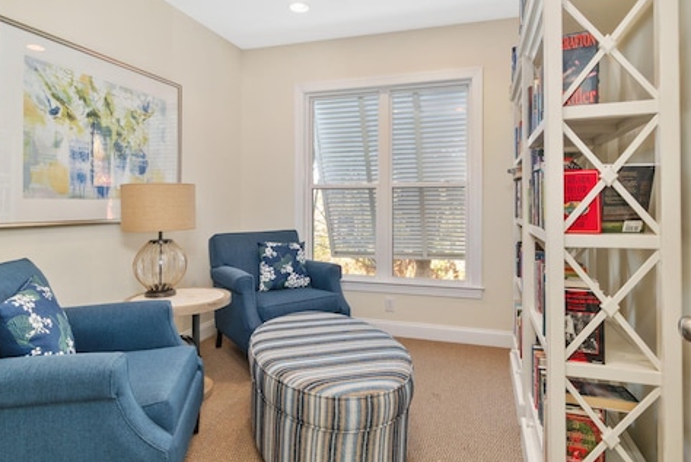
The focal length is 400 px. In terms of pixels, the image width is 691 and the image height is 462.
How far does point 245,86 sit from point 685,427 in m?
3.80

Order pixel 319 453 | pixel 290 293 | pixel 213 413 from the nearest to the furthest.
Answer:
pixel 319 453 < pixel 213 413 < pixel 290 293

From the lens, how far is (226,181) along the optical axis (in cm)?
367

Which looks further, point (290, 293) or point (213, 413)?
point (290, 293)

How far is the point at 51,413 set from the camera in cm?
130

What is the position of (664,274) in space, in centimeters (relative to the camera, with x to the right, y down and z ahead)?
(95, 13, 117)

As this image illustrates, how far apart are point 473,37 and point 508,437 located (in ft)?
9.18

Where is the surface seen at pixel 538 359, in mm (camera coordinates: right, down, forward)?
(829, 541, 1730)

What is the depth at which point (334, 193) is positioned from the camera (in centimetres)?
372

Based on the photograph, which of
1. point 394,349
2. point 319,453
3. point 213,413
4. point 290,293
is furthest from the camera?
point 290,293

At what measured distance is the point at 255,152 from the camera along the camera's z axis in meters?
3.80

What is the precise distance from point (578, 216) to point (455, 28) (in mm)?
2492

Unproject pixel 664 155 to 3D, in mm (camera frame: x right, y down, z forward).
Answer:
(955, -229, 1151)

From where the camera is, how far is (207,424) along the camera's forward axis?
2163 millimetres

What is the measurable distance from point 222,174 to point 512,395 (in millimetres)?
2831

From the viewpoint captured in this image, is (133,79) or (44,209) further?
(133,79)

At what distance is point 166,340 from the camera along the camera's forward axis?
6.53ft

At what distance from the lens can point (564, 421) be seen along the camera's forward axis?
1303 millimetres

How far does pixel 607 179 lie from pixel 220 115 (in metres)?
3.16

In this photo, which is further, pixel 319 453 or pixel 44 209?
pixel 44 209

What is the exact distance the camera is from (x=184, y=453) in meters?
1.70

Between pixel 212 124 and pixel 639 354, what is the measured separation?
3.28 meters

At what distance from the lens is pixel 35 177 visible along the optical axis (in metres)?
2.10
